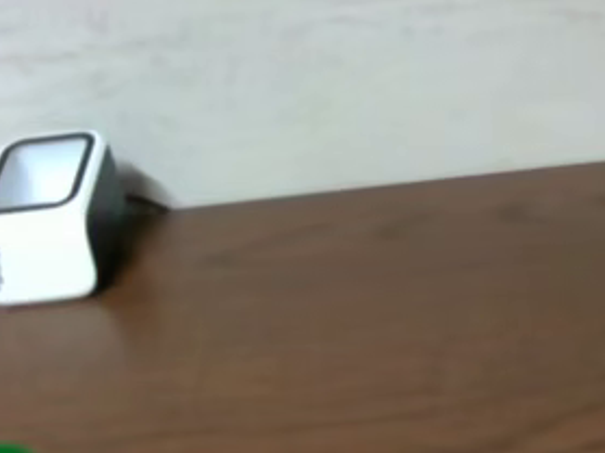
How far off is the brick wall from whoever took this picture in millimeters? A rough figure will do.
The camera can't see the brick wall from here.
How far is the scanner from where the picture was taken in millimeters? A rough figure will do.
501mm
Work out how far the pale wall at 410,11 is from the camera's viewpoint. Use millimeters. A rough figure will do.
555mm
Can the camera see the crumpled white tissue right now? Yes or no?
no
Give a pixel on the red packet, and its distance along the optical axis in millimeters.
I can't tell, because I don't see any red packet.
